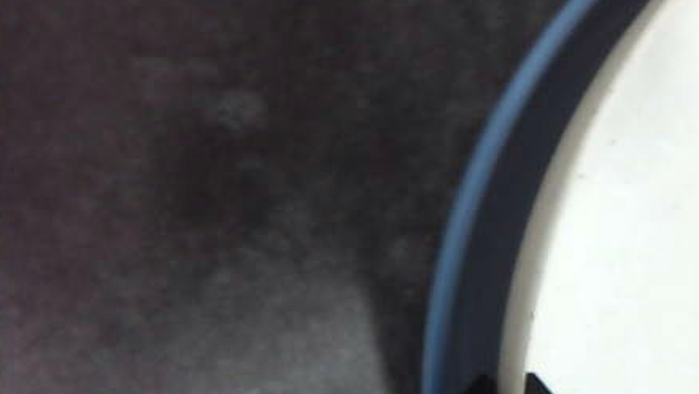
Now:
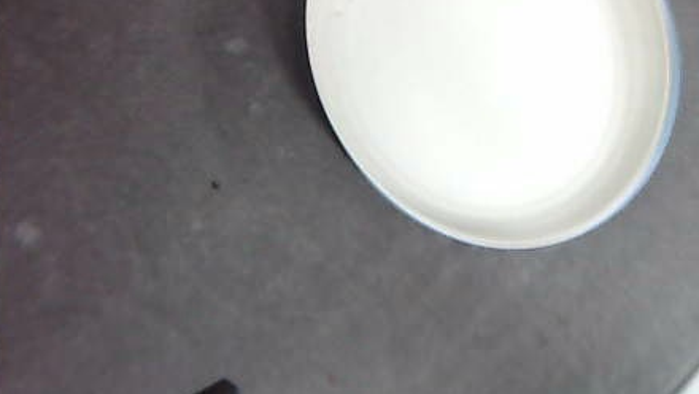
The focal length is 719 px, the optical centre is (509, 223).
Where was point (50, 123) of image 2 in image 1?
out of view
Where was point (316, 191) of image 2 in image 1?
out of view
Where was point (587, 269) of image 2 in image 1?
out of view
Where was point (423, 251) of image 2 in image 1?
out of view
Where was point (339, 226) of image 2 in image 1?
out of view
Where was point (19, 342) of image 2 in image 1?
out of view
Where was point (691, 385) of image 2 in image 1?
out of view
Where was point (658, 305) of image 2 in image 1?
out of view
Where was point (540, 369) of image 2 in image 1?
out of view
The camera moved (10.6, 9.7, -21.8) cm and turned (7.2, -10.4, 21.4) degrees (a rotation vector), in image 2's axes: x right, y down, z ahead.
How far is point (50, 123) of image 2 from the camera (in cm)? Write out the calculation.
Match in image 1: out of view, so can't triangulate
Depth by eye ≈ 32.3 cm
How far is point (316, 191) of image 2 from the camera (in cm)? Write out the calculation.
Match in image 1: out of view, so can't triangulate
Depth by eye ≈ 36.1 cm
